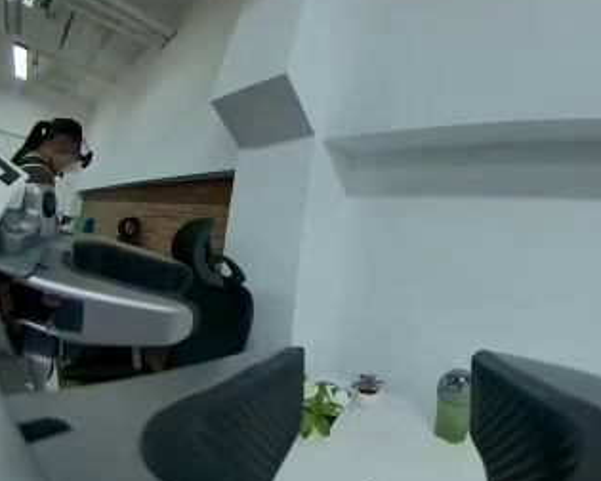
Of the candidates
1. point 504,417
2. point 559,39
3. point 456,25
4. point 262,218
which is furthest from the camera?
point 262,218

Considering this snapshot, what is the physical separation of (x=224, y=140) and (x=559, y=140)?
1.34m

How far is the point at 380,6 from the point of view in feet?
2.47

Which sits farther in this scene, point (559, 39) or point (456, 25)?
point (456, 25)

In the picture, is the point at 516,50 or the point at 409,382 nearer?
the point at 516,50

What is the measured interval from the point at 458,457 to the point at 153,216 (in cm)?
236.6

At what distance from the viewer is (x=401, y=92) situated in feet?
2.22

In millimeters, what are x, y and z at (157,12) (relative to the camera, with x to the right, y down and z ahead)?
(-1597, -2187, 2421)

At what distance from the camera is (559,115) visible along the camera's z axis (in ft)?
1.32

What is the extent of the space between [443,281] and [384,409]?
37.2 centimetres

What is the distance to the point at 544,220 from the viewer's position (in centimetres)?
53.8

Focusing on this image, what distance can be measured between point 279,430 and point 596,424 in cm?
8.8

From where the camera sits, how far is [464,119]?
55.3 centimetres

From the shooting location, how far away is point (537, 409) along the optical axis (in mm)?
46

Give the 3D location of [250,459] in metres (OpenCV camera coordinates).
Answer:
(-0.018, 0.063, 0.077)

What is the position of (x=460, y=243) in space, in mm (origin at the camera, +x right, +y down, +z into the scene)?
(426, 14, 693)

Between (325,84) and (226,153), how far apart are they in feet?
2.10

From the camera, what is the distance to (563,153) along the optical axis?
1.641 ft

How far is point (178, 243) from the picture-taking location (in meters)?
0.89

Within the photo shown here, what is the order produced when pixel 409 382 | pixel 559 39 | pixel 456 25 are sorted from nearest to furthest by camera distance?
pixel 559 39, pixel 456 25, pixel 409 382

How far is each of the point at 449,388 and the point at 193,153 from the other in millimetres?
1574

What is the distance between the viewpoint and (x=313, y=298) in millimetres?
893
